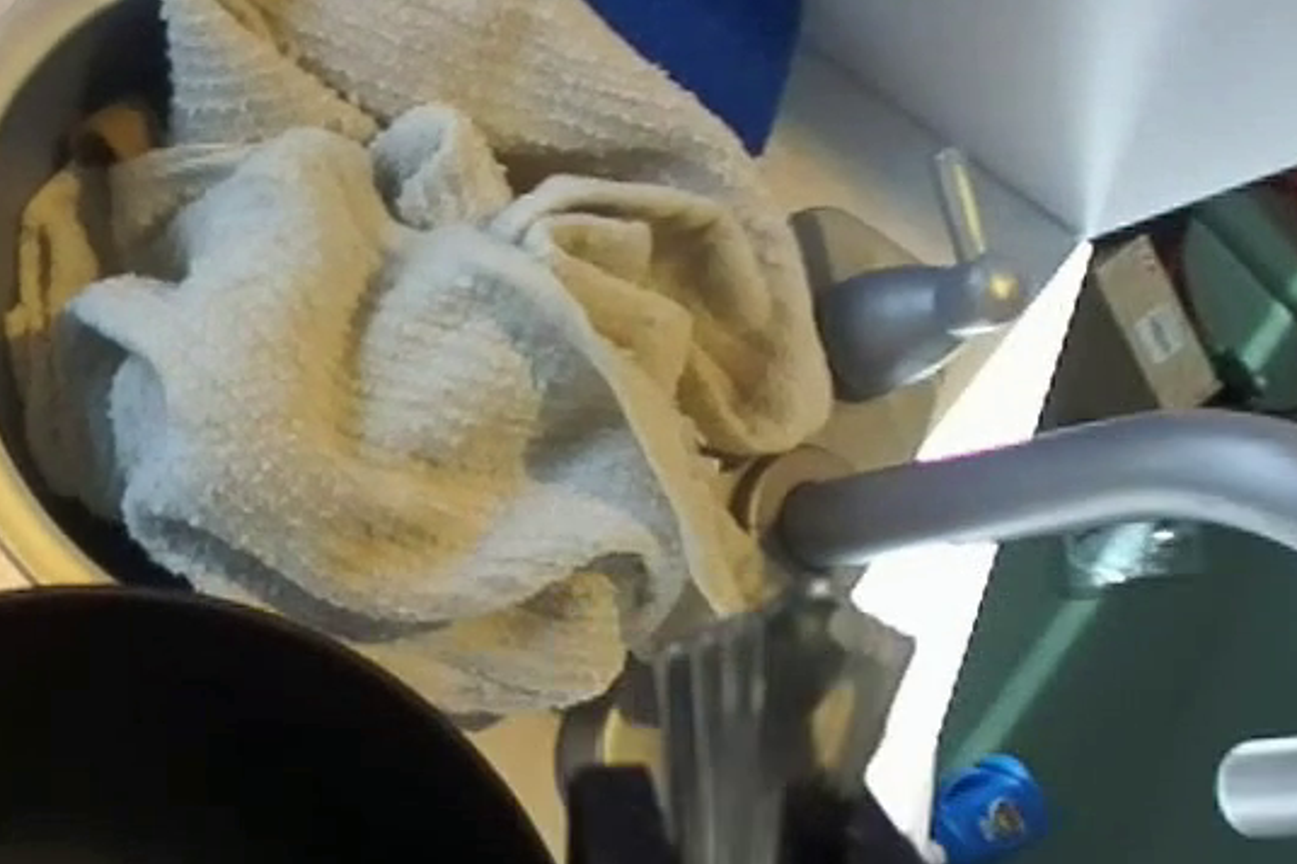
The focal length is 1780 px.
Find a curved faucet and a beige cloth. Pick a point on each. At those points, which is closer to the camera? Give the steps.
Curved faucet: at (1242, 470), depth ≈ 29.4 cm
Beige cloth: at (436, 344), depth ≈ 33.3 cm
Compare the depths: 29.4 < 33.3
Closer: curved faucet
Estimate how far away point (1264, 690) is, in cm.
153.6
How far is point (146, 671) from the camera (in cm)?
26.9
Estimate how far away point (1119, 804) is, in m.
1.572
